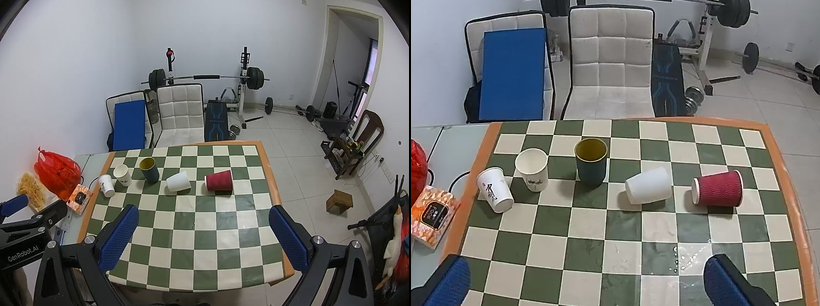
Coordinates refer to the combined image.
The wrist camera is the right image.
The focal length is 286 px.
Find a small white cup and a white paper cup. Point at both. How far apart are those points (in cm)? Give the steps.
Small white cup: at (495, 190), depth ≈ 62.3 cm
White paper cup: at (532, 170), depth ≈ 62.1 cm
Difference across the image ≈ 9.9 cm
Depth difference = 62.3 - 62.1 = 0.2 cm
Total distance = √(difference across the image² + depth difference²) = √(9.9² + 0.2²) = 9.9 cm
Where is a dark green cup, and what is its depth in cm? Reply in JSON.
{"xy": [592, 162], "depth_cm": 60.7}
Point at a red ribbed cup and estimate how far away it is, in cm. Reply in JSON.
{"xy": [717, 188], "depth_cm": 59.1}
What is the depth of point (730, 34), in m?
2.215
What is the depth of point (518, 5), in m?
1.891
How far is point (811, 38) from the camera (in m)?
2.031
